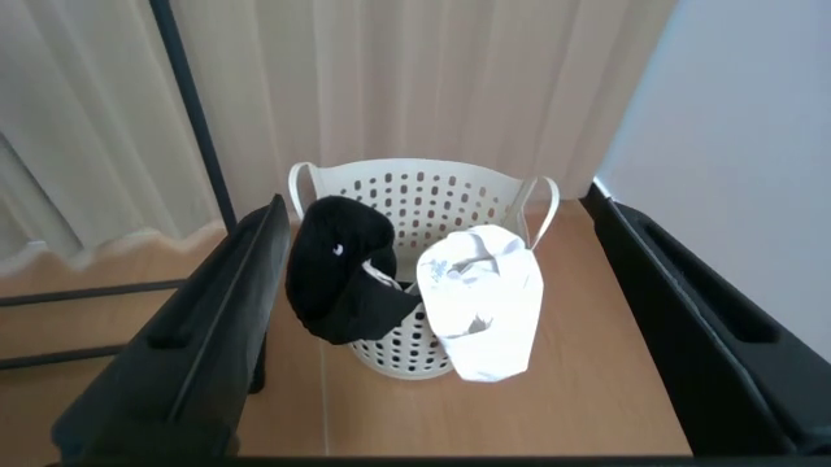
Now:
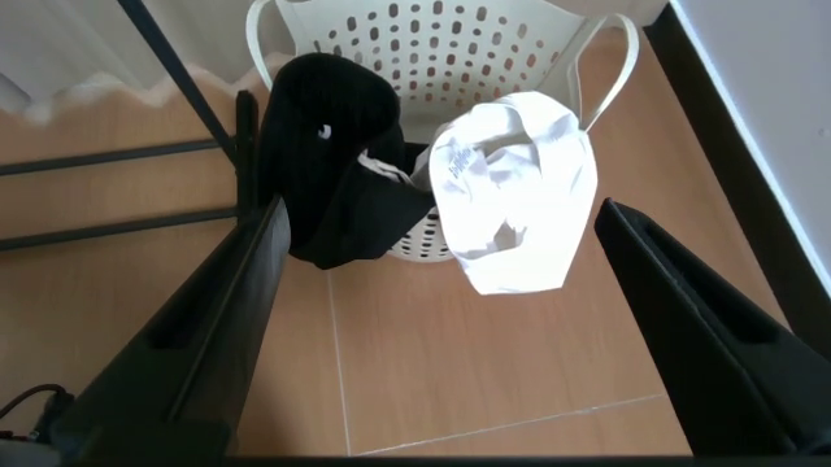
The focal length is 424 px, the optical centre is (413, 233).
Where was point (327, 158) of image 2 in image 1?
[340, 265]
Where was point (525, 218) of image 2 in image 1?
[491, 310]
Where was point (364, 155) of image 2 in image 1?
[367, 263]
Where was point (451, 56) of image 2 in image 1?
[431, 211]
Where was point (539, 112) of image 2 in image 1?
[496, 237]
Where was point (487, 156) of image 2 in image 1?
[460, 270]
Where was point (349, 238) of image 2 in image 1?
[356, 320]
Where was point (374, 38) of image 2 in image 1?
[373, 196]
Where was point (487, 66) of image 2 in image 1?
[459, 218]
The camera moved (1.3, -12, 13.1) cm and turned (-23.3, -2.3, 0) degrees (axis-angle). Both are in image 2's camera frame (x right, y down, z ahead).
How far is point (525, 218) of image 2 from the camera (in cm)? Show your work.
In image 1: (491, 310)
Lens distortion: small
Corrected for the turn = (491, 310) rotated by (23.3, 2.3, 0) degrees = (510, 135)
Parallax in y = 135 - 218 = -83 px
Pixels from centre = 135 - 233 = -98 px
Depth = (focal length × move down - pixels from centre × move ahead) / parallax = (424 × (-12) - (-98) × 13.1) / (-83) = (-5088 - (-1283.8)) / (-83) = -3804.2 / (-83) = 45.8 cm
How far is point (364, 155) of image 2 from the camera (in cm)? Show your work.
In image 1: (367, 263)
Lens distortion: small
Corrected for the turn = (367, 263) rotated by (23.3, 2.3, 0) degrees = (382, 85)
Parallax in y = 85 - 155 = -70 px
Pixels from centre = 85 - 233 = -148 px
Depth = (focal length × move down - pixels from centre × move ahead) / parallax = (424 × (-12) - (-148) × 13.1) / (-70) = (-5088 - (-1938.8)) / (-70) = -3149.2 / (-70) = 45.0 cm
